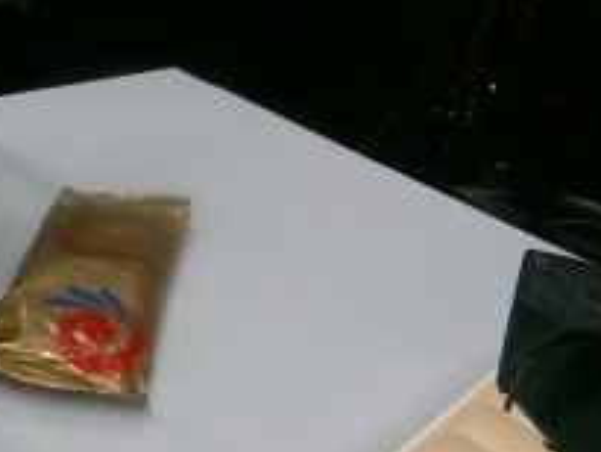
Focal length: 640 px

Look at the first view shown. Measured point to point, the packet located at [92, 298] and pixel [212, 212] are 170 millimetres apart.
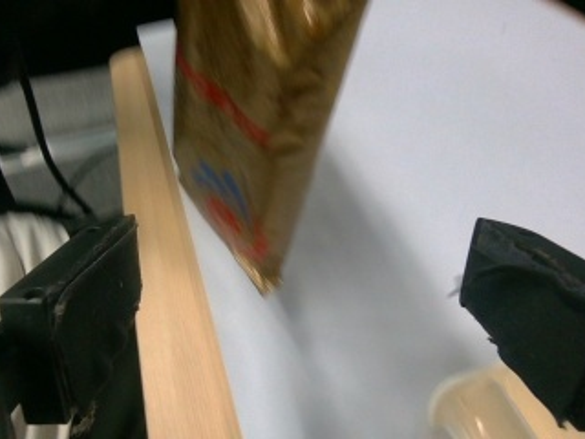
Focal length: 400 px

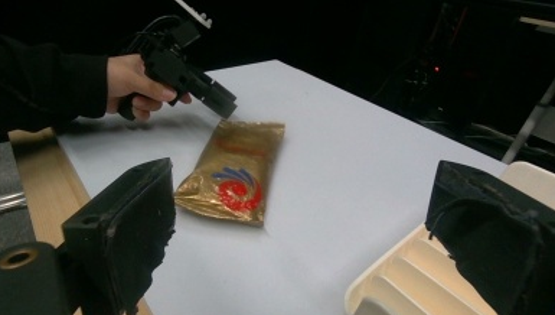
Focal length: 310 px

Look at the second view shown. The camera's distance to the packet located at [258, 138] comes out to 150 millimetres.
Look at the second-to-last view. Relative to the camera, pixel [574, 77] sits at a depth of 419 millimetres.
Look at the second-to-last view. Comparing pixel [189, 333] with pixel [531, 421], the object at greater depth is pixel [189, 333].
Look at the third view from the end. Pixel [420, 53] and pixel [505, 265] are 1172 millimetres apart.
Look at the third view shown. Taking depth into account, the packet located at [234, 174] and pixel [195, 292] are 130 millimetres apart.
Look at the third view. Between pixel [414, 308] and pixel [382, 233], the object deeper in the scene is pixel [382, 233].
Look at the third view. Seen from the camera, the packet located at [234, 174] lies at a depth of 338 millimetres.
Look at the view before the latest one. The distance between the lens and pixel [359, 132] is 380 millimetres.
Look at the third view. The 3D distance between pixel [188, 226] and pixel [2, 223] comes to 1105 millimetres.
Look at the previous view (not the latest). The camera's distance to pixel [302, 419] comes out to 232 millimetres.
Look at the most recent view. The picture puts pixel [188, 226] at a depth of 304 millimetres.
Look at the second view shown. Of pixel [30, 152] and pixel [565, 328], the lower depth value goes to pixel [565, 328].
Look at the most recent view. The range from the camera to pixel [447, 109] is 1968 millimetres.
